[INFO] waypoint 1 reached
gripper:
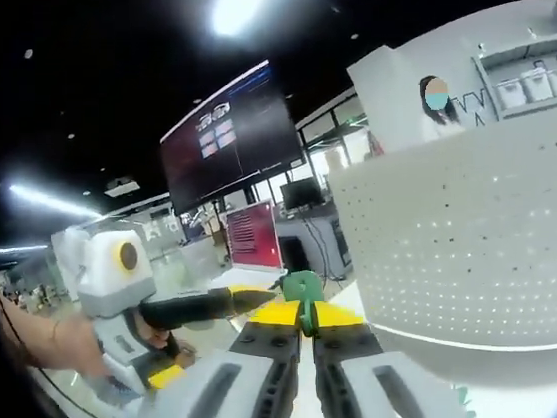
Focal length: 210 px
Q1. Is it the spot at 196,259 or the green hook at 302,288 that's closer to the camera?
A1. The green hook at 302,288.

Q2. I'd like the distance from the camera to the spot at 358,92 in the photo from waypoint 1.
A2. Around 8.0 ft.

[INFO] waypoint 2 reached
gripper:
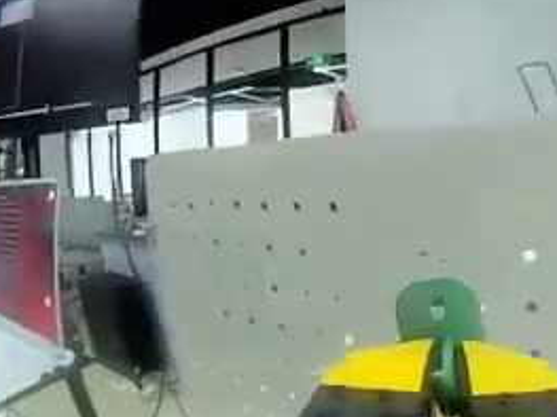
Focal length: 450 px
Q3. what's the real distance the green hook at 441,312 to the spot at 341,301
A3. Around 0.4 ft.

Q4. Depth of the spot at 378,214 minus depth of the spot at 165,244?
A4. Around -0.4 ft.

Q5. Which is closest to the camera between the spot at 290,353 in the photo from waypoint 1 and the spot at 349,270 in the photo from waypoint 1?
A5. The spot at 290,353 in the photo from waypoint 1.

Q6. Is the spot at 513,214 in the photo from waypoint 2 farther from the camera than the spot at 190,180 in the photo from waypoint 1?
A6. No.

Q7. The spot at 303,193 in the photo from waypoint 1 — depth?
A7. Around 9.8 ft.

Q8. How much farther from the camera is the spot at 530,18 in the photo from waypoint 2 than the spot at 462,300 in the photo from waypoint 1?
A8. 6.3 ft.

